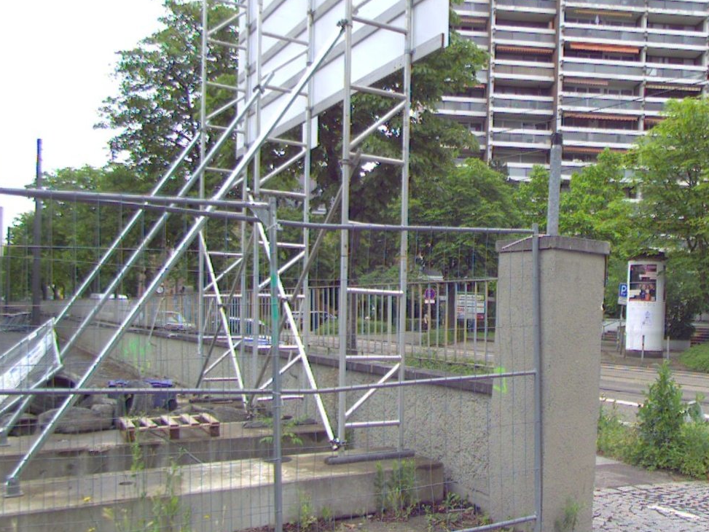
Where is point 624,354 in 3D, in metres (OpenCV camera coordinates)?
(10.51, 3.28, 26.71)

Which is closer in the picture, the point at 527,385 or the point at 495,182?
the point at 527,385

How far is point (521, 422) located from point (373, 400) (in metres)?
2.24

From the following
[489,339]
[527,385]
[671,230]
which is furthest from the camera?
[671,230]

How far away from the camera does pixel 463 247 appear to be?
3910cm

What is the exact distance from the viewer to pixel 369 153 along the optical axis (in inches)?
223

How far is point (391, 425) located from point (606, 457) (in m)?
3.33

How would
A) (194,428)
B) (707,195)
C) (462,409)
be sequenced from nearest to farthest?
(462,409) → (194,428) → (707,195)

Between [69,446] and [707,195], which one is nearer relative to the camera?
[69,446]

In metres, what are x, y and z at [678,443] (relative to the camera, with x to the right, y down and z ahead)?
(3.58, 1.88, 7.48)

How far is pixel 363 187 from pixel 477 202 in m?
24.6

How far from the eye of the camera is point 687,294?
32457mm

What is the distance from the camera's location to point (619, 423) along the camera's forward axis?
974cm

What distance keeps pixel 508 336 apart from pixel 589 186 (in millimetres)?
50698

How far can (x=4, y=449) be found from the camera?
590 cm

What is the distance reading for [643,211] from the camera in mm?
27814

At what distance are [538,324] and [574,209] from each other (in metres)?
44.5

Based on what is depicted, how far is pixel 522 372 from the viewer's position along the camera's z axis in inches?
181

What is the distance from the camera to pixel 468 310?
5.53 meters

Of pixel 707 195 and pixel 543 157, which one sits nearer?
pixel 543 157

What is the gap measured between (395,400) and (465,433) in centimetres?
95

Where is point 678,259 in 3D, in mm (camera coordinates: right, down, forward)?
(15485, -320, 32863)

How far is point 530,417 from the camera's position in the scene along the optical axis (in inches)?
177
